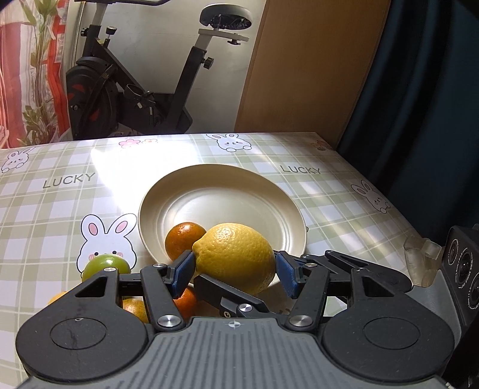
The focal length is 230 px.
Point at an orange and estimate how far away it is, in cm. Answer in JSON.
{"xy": [180, 239], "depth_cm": 19.4}
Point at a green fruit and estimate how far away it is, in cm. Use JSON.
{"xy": [104, 261], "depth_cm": 15.9}
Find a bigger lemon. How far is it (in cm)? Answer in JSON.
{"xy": [232, 253], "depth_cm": 13.6}
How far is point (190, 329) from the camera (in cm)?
5.8
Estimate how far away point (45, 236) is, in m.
0.196
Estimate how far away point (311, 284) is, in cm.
8.3
